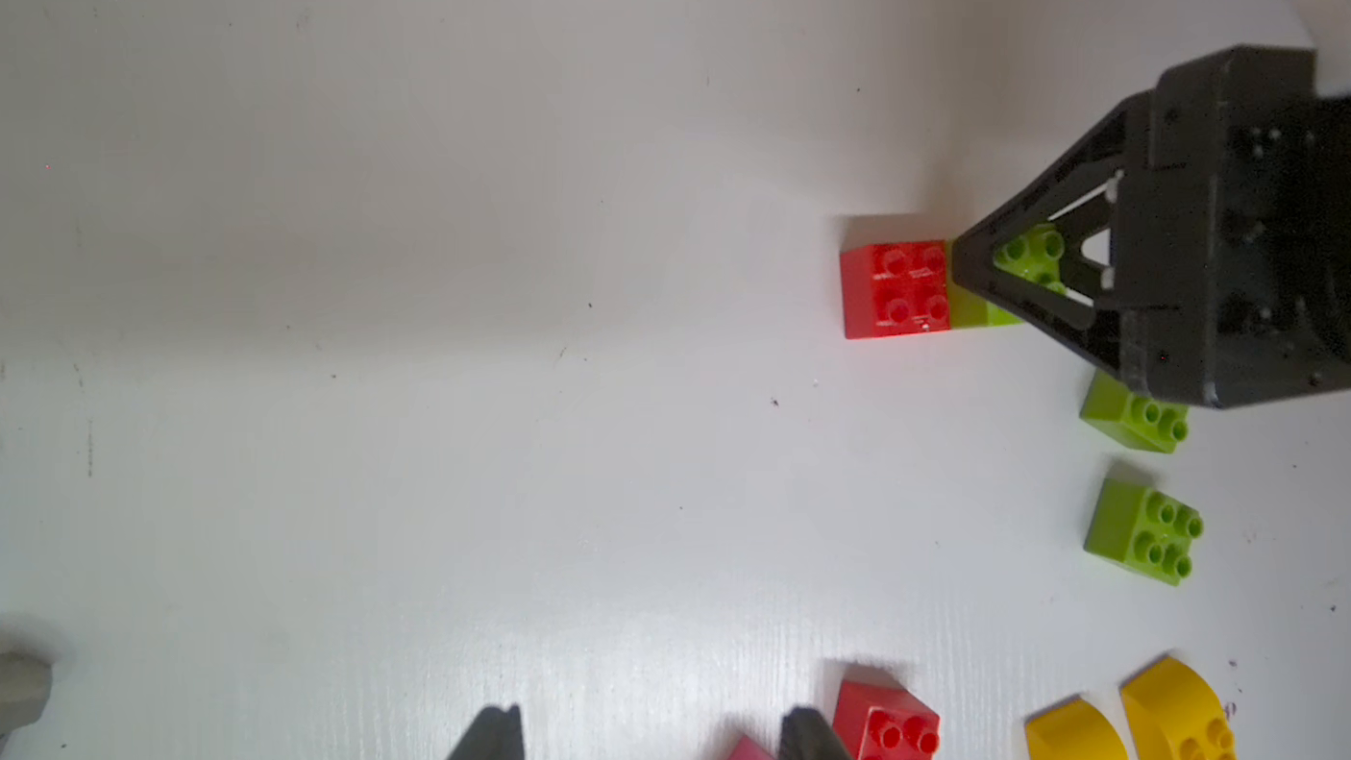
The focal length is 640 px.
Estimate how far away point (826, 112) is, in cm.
24.6
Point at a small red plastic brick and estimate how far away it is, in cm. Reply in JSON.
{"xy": [895, 276], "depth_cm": 23.3}
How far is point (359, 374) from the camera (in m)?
0.206
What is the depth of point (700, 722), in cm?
23.7
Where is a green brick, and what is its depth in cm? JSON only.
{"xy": [1144, 528], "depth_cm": 26.9}
